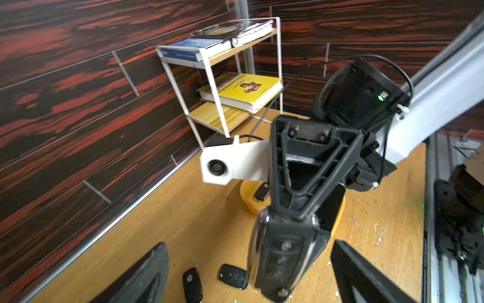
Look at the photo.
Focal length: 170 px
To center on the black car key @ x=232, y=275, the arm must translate left.
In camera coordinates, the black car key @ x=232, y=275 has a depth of 0.363 meters.
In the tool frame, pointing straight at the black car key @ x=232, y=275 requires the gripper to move down.
